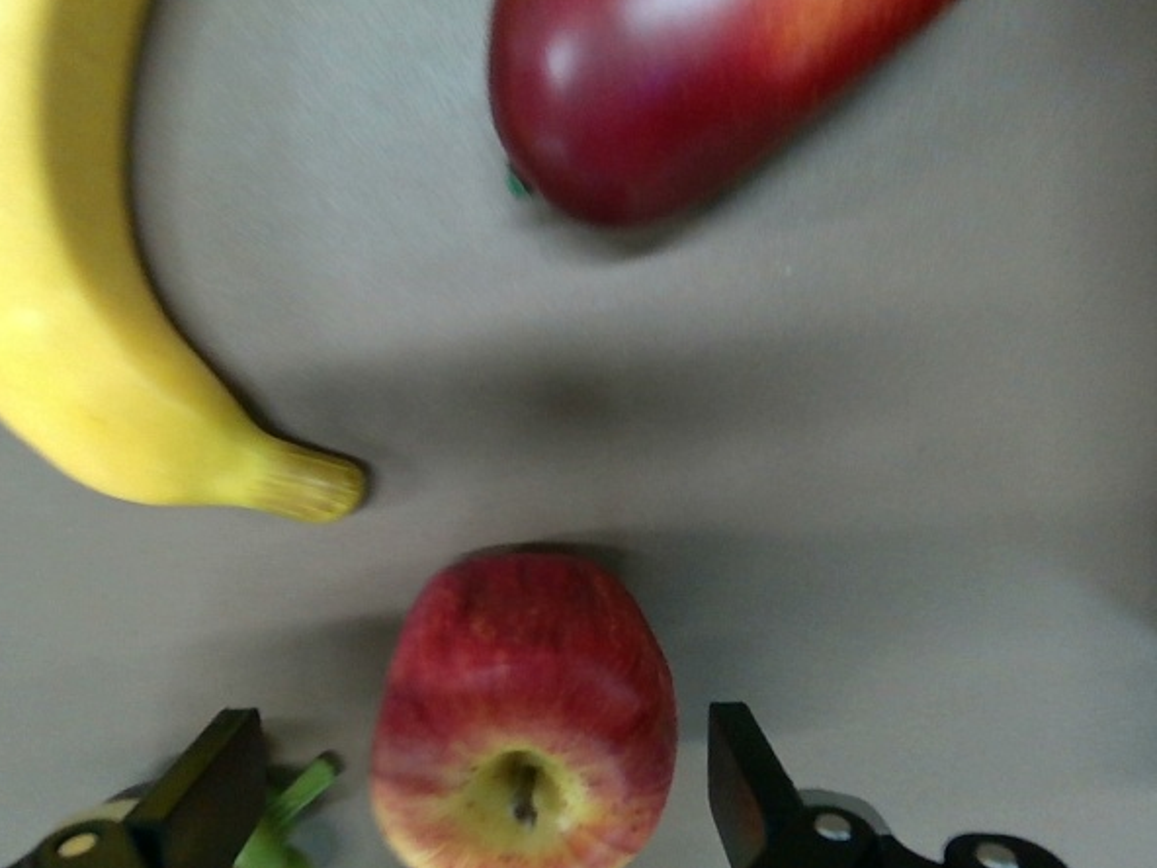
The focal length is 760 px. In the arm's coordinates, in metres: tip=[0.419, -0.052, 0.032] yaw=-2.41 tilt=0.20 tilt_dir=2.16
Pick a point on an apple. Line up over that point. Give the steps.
Apple: at (524, 745)
Spot straight below the gripper: (490, 723)
Gap right in the image ≈ 0.008 m
Gap up in the image ≈ 0.001 m
Image right, in the arm's axes = (cos(yaw), sin(yaw)) = (cos(-2.41), sin(-2.41)) = (-0.744, -0.668)
Image up, in the arm's axes = (-sin(yaw), cos(yaw)) = (0.668, -0.744)
Move = gap right · image right + gap up · image up = 0.008 · (-0.744, -0.668) + 0.001 · (0.668, -0.744) = (-0.005, -0.006) m
Target = tip + move = (0.419, -0.052) + (-0.005, -0.006) = (0.414, -0.058) m
Length of the move = √((-0.005)² + (-0.006)²) = 0.008 m
Lined up to begin with (within 0.02 m)? 0.008 < 0.02, so yes
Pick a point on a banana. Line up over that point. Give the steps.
Banana: at (30, 282)
Spot straight below the gripper: (490, 723)
Gap right in the image ≈ -0.089 m
Gap up in the image ≈ 0.095 m
Image right, in the arm's axes = (cos(yaw), sin(yaw)) = (cos(-2.41), sin(-2.41)) = (-0.744, -0.668)
Image up, in the arm's axes = (-sin(yaw), cos(yaw)) = (0.668, -0.744)
Move = gap right · image right + gap up · image up = -0.089 · (-0.744, -0.668) + 0.095 · (0.668, -0.744) = (0.130, -0.011) m
Target = tip + move = (0.419, -0.052) + (0.130, -0.011) = (0.549, -0.063) m
Length of the move = √(0.130² + (-0.011)²) = 0.130 m
Lined up to begin with (within 0.02 m)? 0.130 ≥ 0.02, so no
